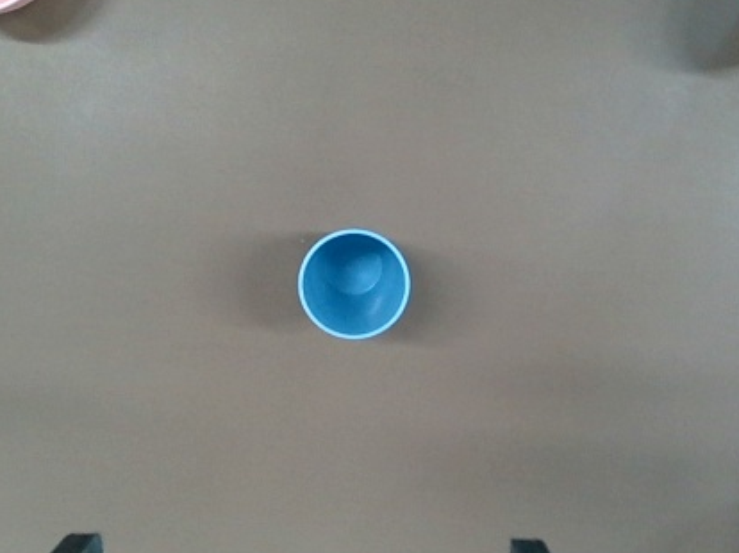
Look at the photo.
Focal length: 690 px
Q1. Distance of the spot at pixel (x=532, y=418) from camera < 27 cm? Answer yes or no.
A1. No

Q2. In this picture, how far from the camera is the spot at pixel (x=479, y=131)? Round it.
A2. Approximately 58 cm

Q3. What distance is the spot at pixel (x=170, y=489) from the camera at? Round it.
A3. Approximately 62 cm

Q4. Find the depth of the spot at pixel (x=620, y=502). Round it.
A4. Approximately 63 cm

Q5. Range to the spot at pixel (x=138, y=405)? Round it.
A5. Approximately 61 cm

